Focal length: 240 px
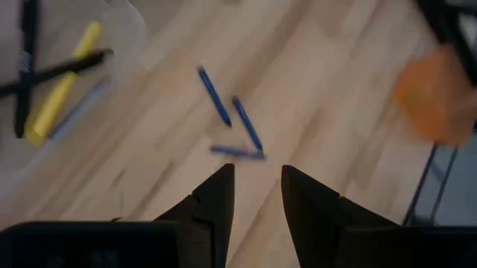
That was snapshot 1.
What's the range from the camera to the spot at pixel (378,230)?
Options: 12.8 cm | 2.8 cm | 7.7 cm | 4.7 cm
4.7 cm

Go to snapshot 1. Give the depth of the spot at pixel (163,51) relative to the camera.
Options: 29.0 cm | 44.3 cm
29.0 cm

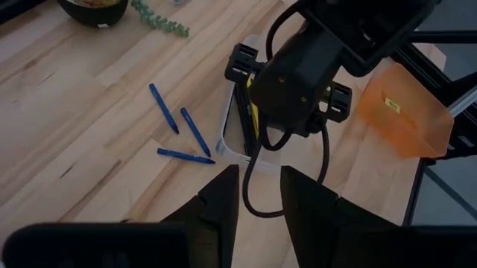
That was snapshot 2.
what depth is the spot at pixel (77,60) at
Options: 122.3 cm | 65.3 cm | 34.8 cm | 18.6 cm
34.8 cm

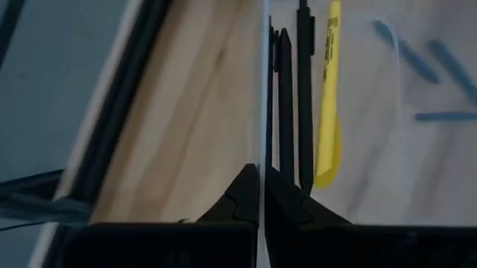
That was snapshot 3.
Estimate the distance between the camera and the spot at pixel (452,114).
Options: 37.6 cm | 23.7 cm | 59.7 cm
23.7 cm

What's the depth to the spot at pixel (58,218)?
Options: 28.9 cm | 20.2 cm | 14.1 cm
20.2 cm

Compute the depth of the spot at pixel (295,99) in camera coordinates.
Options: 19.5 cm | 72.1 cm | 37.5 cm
19.5 cm

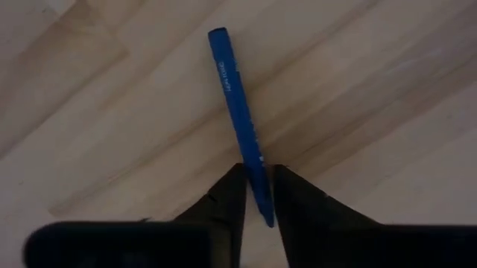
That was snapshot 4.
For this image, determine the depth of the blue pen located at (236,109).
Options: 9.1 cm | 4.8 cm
9.1 cm

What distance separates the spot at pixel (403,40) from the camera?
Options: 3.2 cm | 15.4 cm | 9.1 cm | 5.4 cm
9.1 cm

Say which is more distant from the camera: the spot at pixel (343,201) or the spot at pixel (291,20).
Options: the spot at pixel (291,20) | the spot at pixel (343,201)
the spot at pixel (343,201)

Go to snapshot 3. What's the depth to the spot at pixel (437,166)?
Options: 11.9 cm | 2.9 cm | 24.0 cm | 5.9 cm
24.0 cm

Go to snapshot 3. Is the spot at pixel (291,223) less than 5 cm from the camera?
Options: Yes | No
No

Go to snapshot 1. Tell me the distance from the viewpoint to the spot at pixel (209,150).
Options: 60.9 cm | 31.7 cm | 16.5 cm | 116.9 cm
31.7 cm

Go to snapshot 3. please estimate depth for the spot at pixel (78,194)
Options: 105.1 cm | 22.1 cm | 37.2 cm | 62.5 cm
22.1 cm

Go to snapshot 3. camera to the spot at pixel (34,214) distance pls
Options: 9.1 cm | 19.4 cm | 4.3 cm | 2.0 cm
19.4 cm

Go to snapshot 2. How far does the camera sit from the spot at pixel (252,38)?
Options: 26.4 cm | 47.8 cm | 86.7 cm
47.8 cm

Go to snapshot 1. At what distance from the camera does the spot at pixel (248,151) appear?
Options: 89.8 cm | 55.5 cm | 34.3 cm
34.3 cm

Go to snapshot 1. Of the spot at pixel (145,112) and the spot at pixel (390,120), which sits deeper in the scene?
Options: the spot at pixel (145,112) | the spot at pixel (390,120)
the spot at pixel (390,120)

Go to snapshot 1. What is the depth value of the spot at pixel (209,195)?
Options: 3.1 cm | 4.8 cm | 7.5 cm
7.5 cm

